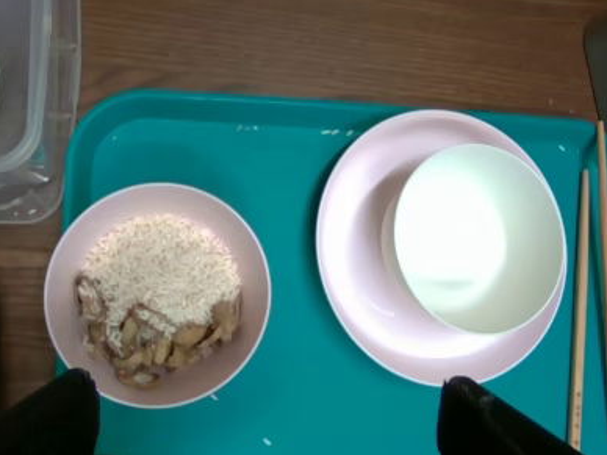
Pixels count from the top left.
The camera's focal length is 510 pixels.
what depth is point (68, 189) at
I need it in cm. Leave out the unit.
29.3

what depth is point (369, 102) at
I need it in cm. Leave out the unit.
37.3

what depth is point (416, 300) at
I need it in cm. Leave out the unit.
30.9

